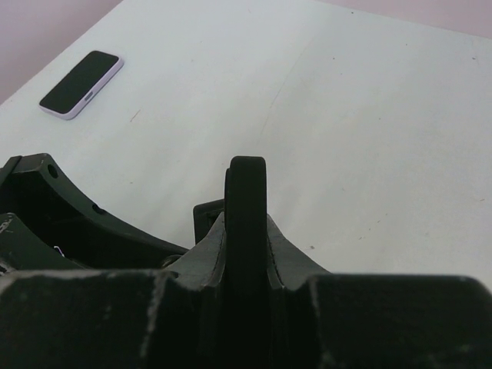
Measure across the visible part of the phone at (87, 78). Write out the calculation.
Real size ≈ 15.0 cm
Opposite edges: (52, 114), (111, 55)
Size in pixels = √((111 − 52)² + (114 − 55)²) = 83 px
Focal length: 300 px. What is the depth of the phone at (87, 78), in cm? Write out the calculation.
Distance = focal length × real size ÷ size in pixels = 300 × 15.0 ÷ 83 = 54.2 cm
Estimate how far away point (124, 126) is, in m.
0.472
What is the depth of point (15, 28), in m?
0.547
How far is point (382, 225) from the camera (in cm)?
35.9
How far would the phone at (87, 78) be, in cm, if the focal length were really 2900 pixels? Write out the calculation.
Distance = focal length × real size ÷ size in pixels = 2900 × 15.0 ÷ 83 = 524.1 cm
